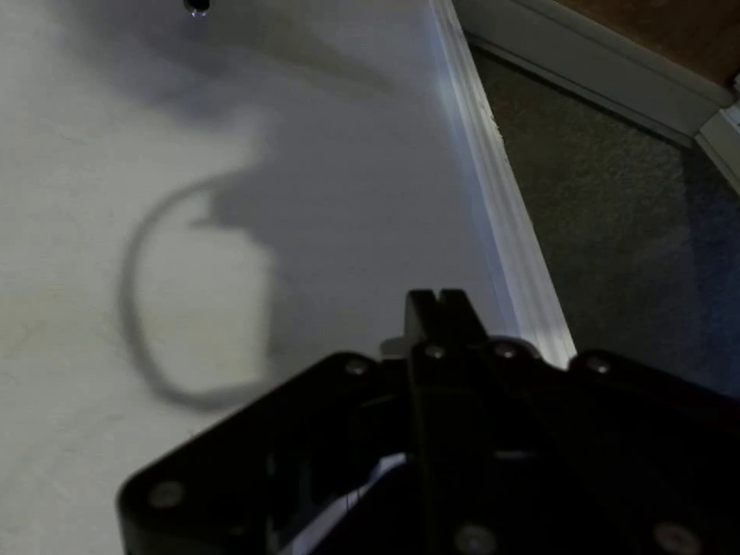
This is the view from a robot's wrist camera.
How much distance lies between the surface at (669, 310) and the surface at (603, 26), point to point?
About 1.351 meters.
How far is the surface at (131, 344) from where the picture was taken?
About 0.263 meters.
Checking: how far is the surface at (389, 321) from my camera right now?
About 0.354 meters.
I wonder if the surface at (112, 374) is further away from the camera than the surface at (311, 94).
No.
